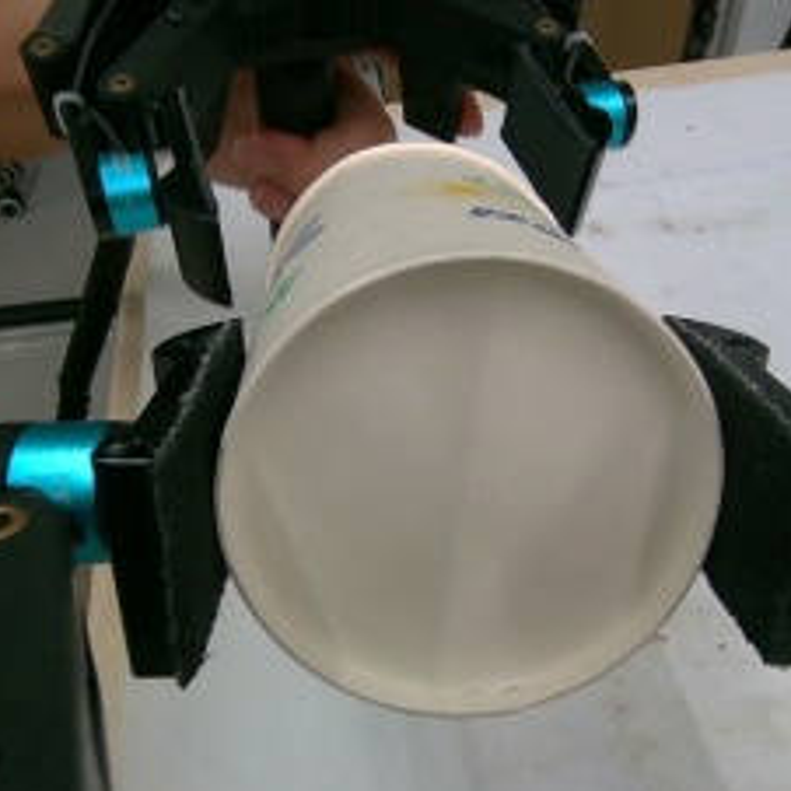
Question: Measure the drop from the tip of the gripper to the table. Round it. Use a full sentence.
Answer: The tool tip's height over the table is 13 centimetres.

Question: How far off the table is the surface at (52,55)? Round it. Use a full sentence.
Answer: Measured up from the table, the surface at (52,55) is at 16 centimetres.

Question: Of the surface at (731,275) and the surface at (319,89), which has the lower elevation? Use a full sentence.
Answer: The one that's lower is the surface at (731,275).

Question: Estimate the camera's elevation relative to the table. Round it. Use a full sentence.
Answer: The camera is 21 centimetres above the table.

